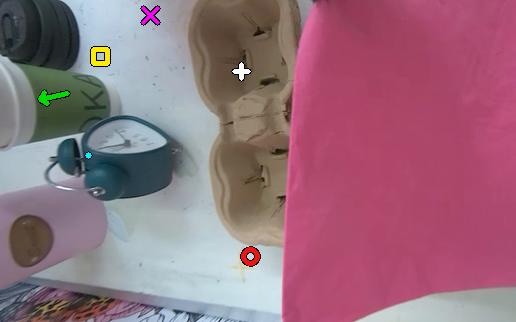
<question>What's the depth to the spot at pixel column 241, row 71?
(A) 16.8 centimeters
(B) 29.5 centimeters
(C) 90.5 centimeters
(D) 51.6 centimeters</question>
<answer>(B) 29.5 centimeters</answer>
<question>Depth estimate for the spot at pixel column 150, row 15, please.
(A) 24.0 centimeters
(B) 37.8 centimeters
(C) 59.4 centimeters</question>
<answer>(B) 37.8 centimeters</answer>
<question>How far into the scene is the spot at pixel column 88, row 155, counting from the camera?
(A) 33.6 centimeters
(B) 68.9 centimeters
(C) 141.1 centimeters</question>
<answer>(A) 33.6 centimeters</answer>
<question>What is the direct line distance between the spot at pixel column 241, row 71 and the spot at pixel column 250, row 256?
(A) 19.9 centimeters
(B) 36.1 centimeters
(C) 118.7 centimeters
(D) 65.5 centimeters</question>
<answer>(A) 19.9 centimeters</answer>
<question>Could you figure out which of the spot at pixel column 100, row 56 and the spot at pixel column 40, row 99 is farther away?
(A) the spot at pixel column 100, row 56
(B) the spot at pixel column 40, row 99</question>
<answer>(A) the spot at pixel column 100, row 56</answer>
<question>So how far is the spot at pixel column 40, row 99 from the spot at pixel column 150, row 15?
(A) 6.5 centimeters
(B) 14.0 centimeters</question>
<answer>(B) 14.0 centimeters</answer>
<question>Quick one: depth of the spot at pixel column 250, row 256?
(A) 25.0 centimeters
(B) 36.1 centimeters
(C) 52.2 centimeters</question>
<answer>(B) 36.1 centimeters</answer>
